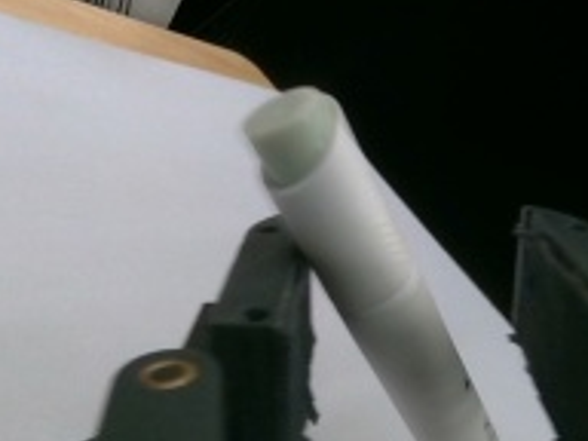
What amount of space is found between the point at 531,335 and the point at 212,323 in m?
0.049

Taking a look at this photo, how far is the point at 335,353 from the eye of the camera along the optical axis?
33.9 centimetres

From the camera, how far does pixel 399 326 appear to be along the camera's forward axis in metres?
0.091

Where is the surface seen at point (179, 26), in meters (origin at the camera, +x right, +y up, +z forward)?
(-0.250, 0.429, 1.495)

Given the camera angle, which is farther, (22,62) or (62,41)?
(62,41)

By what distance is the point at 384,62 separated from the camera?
1494 millimetres

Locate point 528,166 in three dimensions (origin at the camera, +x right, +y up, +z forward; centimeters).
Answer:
(44.3, 10.1, 122.5)

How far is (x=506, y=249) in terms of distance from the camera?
124.8 cm

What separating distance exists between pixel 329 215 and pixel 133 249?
0.785 ft

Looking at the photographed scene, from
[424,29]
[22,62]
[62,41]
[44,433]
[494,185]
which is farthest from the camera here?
[424,29]

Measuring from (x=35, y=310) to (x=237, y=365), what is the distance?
0.644 feet

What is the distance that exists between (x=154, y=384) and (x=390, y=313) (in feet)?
0.113

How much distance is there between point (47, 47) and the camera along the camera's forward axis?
15.79 inches

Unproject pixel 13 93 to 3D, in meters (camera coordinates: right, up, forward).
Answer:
(-0.139, 0.063, 0.345)

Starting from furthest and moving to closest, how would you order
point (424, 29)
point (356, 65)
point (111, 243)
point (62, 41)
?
point (356, 65), point (424, 29), point (62, 41), point (111, 243)

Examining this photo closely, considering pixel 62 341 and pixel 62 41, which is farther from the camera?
pixel 62 41

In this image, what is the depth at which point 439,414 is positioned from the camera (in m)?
0.099

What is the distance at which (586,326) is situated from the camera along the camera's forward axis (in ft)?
0.254

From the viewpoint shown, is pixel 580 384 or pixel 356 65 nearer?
pixel 580 384

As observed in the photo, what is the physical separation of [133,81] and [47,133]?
109 millimetres

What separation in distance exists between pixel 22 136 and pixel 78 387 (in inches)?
5.63

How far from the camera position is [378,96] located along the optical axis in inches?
59.10

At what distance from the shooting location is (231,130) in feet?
1.541
